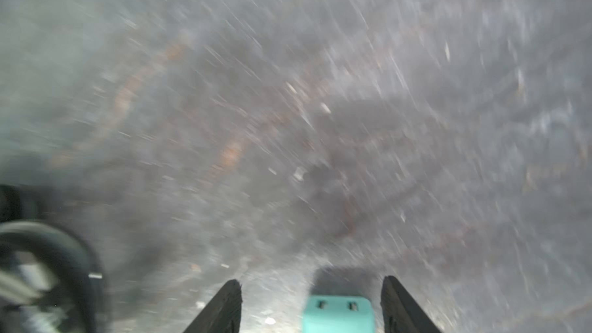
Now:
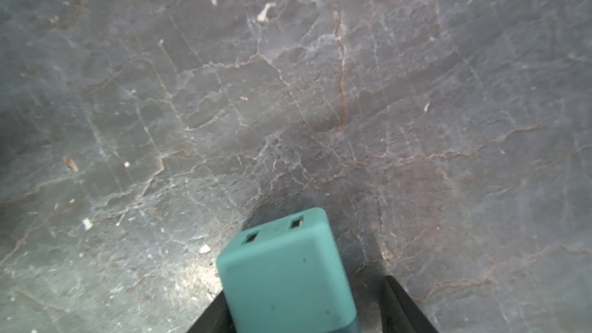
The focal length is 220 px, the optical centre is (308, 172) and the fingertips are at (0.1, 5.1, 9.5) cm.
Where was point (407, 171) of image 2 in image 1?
[399, 261]
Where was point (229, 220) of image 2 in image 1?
[285, 300]
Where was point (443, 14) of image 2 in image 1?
[403, 163]
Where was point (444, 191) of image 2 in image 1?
[427, 274]
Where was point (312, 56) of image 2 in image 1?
[328, 194]
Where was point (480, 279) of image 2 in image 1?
out of view
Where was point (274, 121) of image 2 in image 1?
[309, 234]
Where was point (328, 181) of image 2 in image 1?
[347, 270]
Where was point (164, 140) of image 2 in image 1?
[247, 250]
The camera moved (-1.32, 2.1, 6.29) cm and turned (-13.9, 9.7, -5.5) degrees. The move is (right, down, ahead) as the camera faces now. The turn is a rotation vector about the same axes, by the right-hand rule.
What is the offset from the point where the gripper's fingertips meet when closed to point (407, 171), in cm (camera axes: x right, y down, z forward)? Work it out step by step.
In image 1: (399, 261)
Lens distortion: small
Corrected for the turn = (399, 261) rotated by (13.9, -9.7, 5.5) degrees = (348, 206)
Shift in x = 348 - 407 = -59 px
Pixels from centre = 348 - 308 = 40 px
Depth = (focal length · move right - pixels from centre · move ahead) / shift = (220 · (-1.32) - 40 · 6.29) / (-59) = (-290.4 - 251.6) / (-59) = -542 / (-59) = 9.2 cm
Right of the camera = (x - centre x) · depth / focal length = (407 - 308) · 9.2 / 220 = 4.1 cm
Down from the camera = (y - centre y) · depth / focal length = (171 - 172) · 9.2 / 220 = 0.0 cm
From the fingertips = (right, down, depth) - fingertips = (4.1, 0.0, 9.2) - (0.1, 5.1, 9.5) = (4.0, -5.1, -0.3) cm
Would closing now pinch that exact spot? no
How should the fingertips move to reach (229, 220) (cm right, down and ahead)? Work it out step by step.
In image 1: (285, 300)
Lens distortion: small, but non-square pixels can throw off triangulation
Depth ≈ 9.6 cm
Right of the camera = (x - centre x) · depth / focal length = (229 - 308) · 9.6 / 220 = -3.4 cm
Down from the camera = (y - centre y) · depth / focal length = (220 - 172) · 9.6 / 220 = 2.1 cm
From the fingertips = (right, down, depth) - fingertips = (-3.4, 2.1, 9.6) - (0.1, 5.1, 9.5) = (-3.5, -3.0, 0.1) cm
Would closing now pinch that exact spot? no
